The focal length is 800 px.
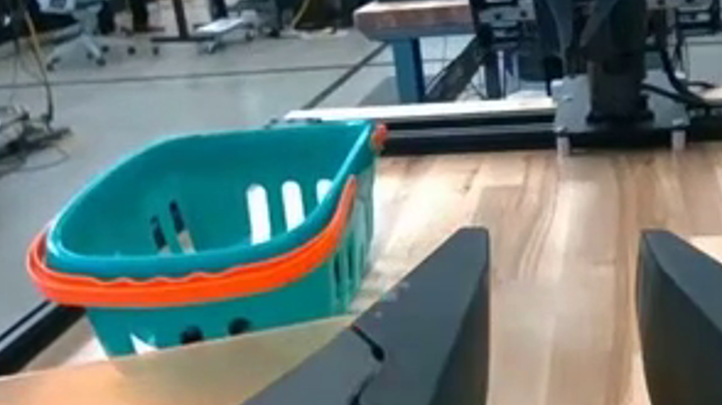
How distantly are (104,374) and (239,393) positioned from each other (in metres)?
0.059

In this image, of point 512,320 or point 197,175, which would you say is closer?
point 512,320

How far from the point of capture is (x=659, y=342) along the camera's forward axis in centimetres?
9.0

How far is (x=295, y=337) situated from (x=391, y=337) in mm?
312

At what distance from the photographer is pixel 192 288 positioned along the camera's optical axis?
1.344 ft

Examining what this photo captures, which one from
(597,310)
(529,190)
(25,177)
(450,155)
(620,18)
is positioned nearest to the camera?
(597,310)

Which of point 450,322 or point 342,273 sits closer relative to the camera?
point 450,322

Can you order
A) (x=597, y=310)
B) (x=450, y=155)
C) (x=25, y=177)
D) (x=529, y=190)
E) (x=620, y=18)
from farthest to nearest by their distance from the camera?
1. (x=25, y=177)
2. (x=450, y=155)
3. (x=529, y=190)
4. (x=620, y=18)
5. (x=597, y=310)

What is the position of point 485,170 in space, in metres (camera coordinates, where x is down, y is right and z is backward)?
(-0.029, 0.114, -0.722)

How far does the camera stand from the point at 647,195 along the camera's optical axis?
608 millimetres

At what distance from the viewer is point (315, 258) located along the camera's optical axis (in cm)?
41.7

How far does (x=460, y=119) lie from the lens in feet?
2.715

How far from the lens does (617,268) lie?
51.4 cm

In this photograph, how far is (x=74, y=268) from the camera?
431 mm

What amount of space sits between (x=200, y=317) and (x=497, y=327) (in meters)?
0.168

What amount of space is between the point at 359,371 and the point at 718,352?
33mm

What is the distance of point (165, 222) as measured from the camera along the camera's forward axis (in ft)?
1.926

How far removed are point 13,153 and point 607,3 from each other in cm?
417.2

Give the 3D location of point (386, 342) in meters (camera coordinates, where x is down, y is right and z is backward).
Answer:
(0.013, 0.003, -0.075)

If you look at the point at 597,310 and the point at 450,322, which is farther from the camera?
the point at 597,310

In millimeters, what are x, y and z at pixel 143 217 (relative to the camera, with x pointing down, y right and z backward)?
(8, -140, -563)

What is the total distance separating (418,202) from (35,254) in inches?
12.45

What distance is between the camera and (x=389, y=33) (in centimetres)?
182.0
